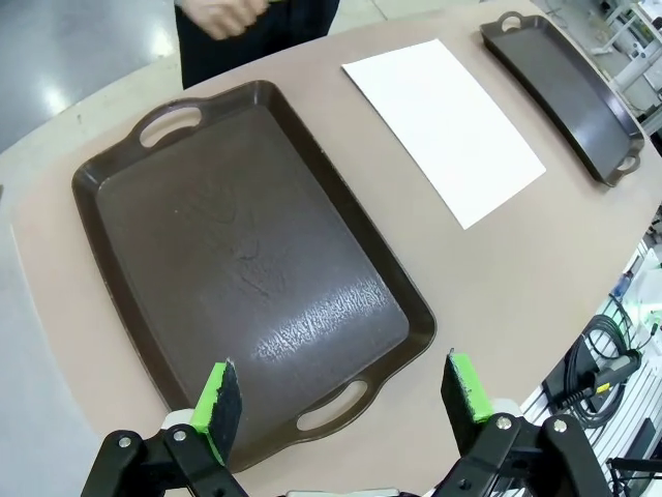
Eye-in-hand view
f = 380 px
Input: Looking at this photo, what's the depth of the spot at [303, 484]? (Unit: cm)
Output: 34.3 cm
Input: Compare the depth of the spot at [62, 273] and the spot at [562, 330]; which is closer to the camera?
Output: the spot at [62, 273]
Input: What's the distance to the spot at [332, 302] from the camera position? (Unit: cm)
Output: 40.3 cm
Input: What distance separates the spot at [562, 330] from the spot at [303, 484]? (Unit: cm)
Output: 39.6 cm
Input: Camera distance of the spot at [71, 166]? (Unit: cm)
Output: 39.7 cm
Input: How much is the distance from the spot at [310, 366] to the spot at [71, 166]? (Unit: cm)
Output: 39.2 cm
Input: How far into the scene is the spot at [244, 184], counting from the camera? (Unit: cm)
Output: 42.4 cm
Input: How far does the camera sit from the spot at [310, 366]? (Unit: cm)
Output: 37.9 cm
